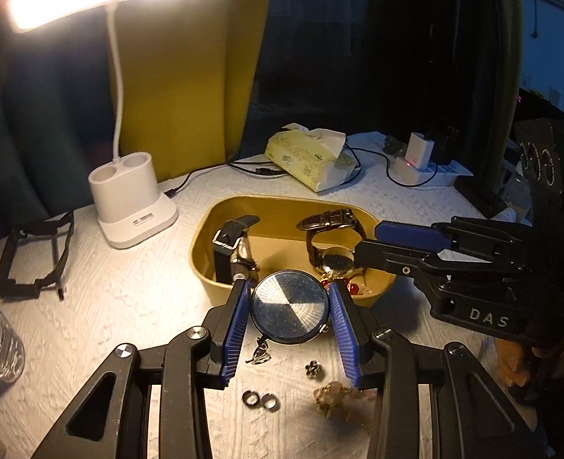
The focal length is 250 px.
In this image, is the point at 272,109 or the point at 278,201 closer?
the point at 278,201

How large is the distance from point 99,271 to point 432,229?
0.32m

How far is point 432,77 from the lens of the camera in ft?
2.28

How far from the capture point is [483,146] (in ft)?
2.26

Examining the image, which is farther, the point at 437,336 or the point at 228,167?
the point at 228,167

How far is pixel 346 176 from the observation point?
1.216 ft

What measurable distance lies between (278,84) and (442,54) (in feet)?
2.36

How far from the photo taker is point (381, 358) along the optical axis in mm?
70

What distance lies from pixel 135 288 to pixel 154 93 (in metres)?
0.25

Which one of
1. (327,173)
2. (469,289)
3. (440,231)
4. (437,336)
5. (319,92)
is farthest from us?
(319,92)

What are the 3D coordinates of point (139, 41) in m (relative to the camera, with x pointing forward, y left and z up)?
(0.212, 0.183, 0.233)

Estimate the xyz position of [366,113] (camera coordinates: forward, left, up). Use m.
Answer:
(0.668, -0.252, 0.346)

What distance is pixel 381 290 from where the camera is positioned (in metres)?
0.17

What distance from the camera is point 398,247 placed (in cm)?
14.2

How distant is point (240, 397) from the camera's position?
15.3 cm

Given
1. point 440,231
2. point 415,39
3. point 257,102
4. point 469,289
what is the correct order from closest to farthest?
point 469,289 < point 440,231 < point 257,102 < point 415,39

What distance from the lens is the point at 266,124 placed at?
0.50 meters

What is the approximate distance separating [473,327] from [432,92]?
3.286 feet

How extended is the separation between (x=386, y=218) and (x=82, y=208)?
0.46 meters

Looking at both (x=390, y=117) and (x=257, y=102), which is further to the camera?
(x=390, y=117)

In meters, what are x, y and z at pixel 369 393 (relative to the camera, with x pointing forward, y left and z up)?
(0.156, -0.066, -0.128)

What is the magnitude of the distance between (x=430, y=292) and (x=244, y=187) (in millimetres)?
309

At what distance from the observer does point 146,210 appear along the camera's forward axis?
0.29 meters
